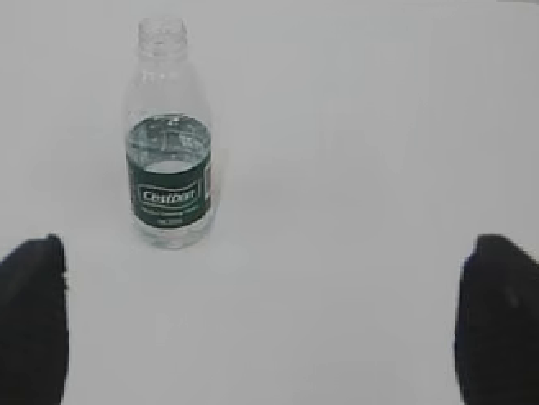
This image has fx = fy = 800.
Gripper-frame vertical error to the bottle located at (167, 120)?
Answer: 0.153 m down
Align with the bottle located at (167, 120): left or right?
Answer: Left
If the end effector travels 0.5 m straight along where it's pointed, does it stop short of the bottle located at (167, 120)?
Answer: No
